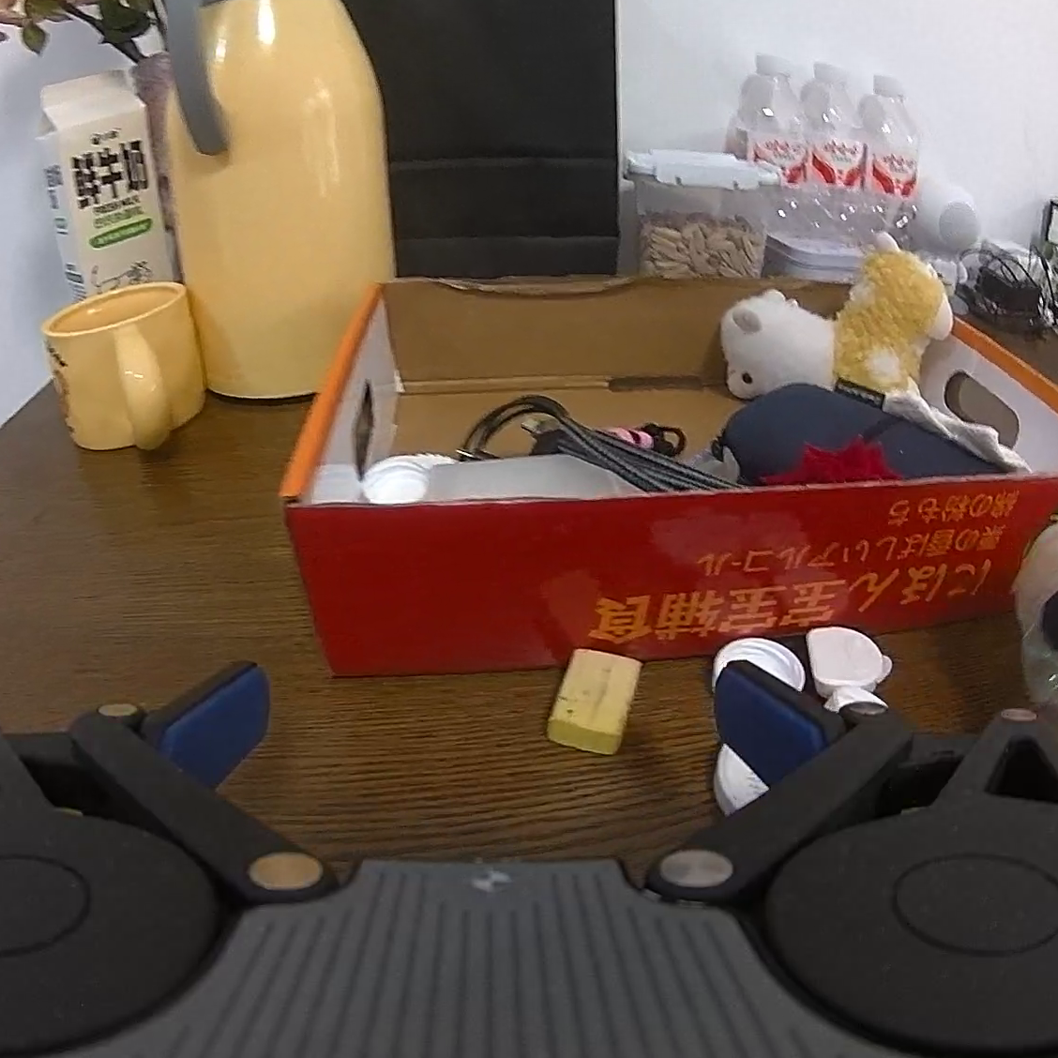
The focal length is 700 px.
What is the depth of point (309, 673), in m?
0.230
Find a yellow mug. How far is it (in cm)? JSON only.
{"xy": [125, 356], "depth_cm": 32.8}
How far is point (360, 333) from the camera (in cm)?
31.1
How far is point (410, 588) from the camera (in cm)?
20.3
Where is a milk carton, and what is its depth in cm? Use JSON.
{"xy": [94, 132], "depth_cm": 39.1}
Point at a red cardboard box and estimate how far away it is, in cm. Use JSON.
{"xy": [646, 577], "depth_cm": 20.3}
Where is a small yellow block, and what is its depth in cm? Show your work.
Location: (594, 699)
Edge pixels: (559, 691), (628, 710)
Size in pixels = sqrt((628 - 559)^2 + (710 - 691)^2) = 72 px
Physical size ≈ 2.1 cm
Distance from the camera = focal length * physical size / size in pixels = 700 * 2.1 / 72 = 20.4 cm
